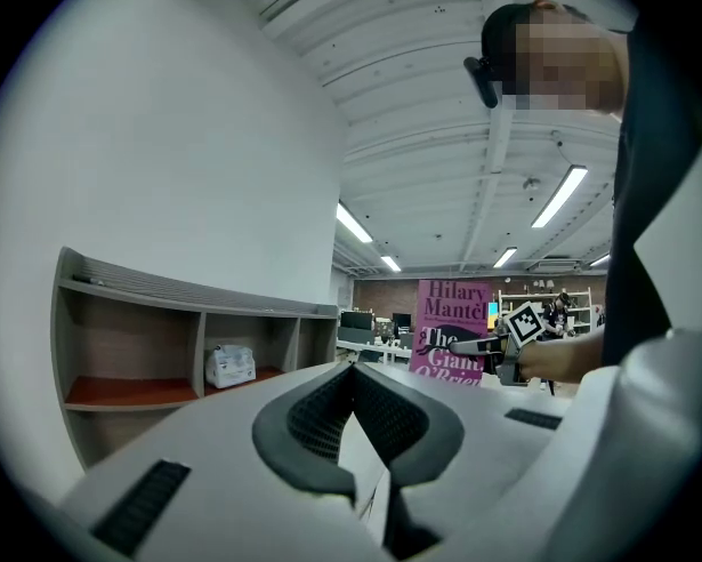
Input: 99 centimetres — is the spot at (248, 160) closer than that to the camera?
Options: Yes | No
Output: Yes
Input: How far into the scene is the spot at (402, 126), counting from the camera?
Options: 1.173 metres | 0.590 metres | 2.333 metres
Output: 1.173 metres
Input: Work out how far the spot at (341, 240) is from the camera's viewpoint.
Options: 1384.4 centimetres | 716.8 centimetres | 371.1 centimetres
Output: 371.1 centimetres
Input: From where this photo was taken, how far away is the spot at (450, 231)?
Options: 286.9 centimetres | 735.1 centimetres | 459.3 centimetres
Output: 286.9 centimetres
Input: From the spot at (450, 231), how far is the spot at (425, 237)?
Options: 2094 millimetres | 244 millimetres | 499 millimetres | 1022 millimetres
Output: 499 millimetres
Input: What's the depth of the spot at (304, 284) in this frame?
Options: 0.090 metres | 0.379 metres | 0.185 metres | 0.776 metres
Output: 0.776 metres
